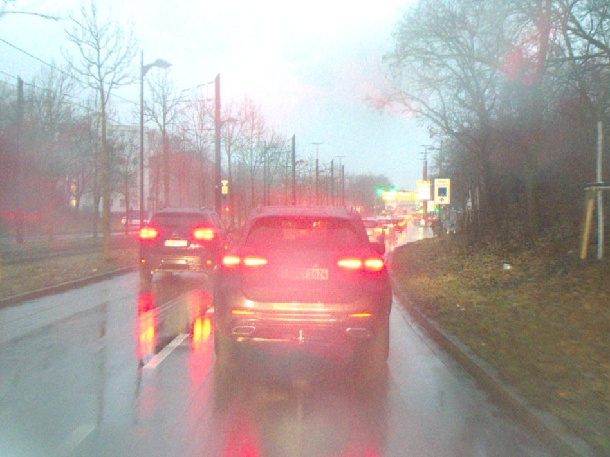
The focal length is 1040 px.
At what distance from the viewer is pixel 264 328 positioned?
9979mm

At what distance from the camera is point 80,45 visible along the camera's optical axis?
1180 inches

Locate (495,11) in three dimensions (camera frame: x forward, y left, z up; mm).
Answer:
(22201, -4096, 4448)

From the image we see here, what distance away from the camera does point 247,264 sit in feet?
33.0

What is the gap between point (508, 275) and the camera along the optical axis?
20.4 meters

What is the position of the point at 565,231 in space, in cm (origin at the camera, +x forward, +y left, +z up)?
(2574, -646, -7)

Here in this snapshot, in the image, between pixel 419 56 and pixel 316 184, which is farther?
pixel 419 56

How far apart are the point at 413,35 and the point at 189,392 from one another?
20.4 metres

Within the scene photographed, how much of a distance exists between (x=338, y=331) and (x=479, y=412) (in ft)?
4.95

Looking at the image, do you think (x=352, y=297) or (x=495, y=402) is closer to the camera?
(x=495, y=402)

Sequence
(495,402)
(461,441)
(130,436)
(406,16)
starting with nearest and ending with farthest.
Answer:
(130,436) < (495,402) < (461,441) < (406,16)

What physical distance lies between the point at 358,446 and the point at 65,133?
5319cm

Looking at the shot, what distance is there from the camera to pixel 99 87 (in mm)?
29664

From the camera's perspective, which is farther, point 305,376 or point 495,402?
point 305,376

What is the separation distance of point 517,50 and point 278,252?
1371 cm

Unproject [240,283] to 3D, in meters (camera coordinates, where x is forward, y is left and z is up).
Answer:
(10.03, 0.62, -0.51)

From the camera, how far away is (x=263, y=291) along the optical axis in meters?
10.00

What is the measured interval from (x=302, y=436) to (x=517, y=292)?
25.3ft

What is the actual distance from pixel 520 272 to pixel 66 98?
146ft

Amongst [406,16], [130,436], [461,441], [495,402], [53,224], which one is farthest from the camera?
[53,224]

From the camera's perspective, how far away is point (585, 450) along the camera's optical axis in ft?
21.3

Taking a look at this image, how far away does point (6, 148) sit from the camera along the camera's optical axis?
19659 mm

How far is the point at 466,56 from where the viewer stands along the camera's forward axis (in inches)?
1162
